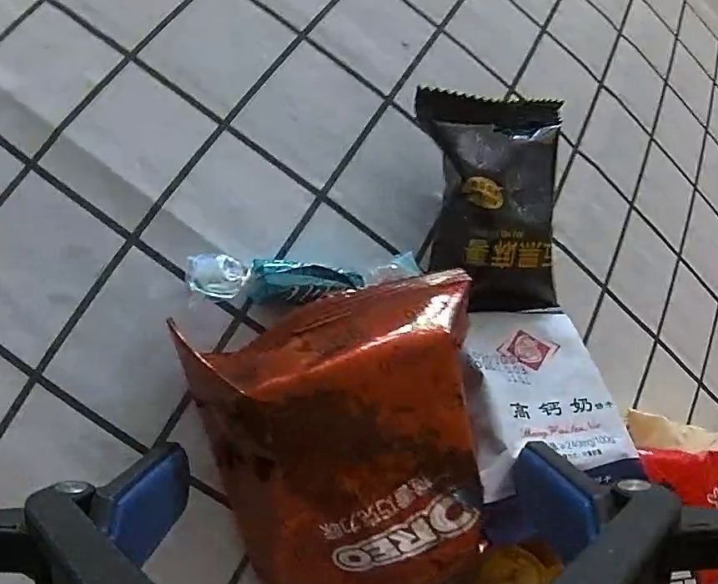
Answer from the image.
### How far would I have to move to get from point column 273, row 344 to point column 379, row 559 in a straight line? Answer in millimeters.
around 60 mm

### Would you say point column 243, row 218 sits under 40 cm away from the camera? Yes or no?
yes

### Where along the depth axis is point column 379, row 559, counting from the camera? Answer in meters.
around 0.144 m

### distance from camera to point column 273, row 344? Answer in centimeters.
around 15.4 cm

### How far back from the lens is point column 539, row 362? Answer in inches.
around 7.5 in

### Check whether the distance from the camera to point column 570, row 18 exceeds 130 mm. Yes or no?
yes

